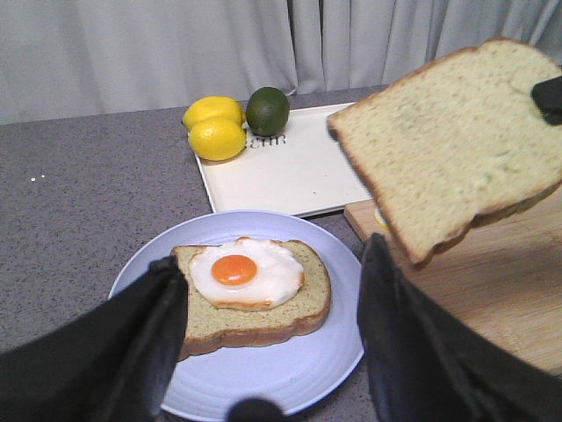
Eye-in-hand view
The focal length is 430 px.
(1) Next, the distance between the surface at x=523, y=218 and the surface at x=285, y=230. Give it in cm. Round it.
Solution: Approximately 27 cm.
(2) Please report the distance between the lens and the surface at x=523, y=218. Give it in cm. Round it.
Solution: Approximately 48 cm.
(3) Which is closer to the camera if you compare the surface at x=85, y=370 and the surface at x=311, y=280?
Solution: The surface at x=85, y=370.
(4) i need the depth for the surface at x=285, y=230
Give it in cm. Round it.
Solution: Approximately 45 cm.
(5) dist the surface at x=304, y=249 to the surface at x=391, y=370? Give it in cm. Round it.
Solution: Approximately 33 cm.
(6) Could you tell me how far apart the surface at x=311, y=280 and the surface at x=85, y=370 really are? Give it in cm. Round it.
Solution: Approximately 33 cm.
(7) Which is nearest the camera out of the surface at x=391, y=370 and the surface at x=304, y=249?
Solution: The surface at x=391, y=370.
